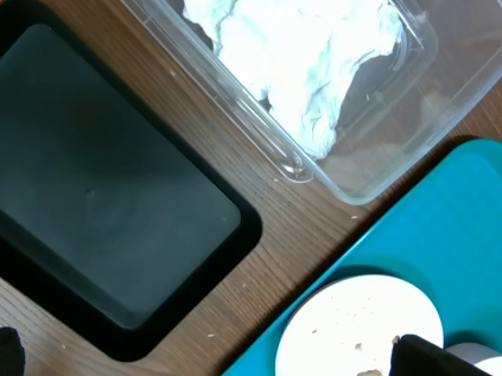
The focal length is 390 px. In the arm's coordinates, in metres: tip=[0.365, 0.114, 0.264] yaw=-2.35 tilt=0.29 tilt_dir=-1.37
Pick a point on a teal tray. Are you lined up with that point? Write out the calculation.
Teal tray: pixel (472, 240)
Going straight down, the gripper lands at: (161, 187)
Error right in the image ≈ 0.334 m
Error up in the image ≈ -0.061 m
Image right, in the arm's axes = (cos(yaw), sin(yaw)) = (cos(-2.35), sin(-2.35)) = (-0.703, -0.711)
Image up, in the arm's axes = (-sin(yaw), cos(yaw)) = (0.711, -0.703)
Move = error right × image right + error up × image up = 0.334 × (-0.703, -0.711) + (-0.061) × (0.711, -0.703) = (-0.278, -0.195) m
New position = tip + move = (0.365, 0.114) + (-0.278, -0.195) = (0.087, -0.081) m
Distance to move = √((-0.278)² + (-0.195)²) = 0.340 m
Lined up (within 0.02 m)? 0.340 ≥ 0.02, so no
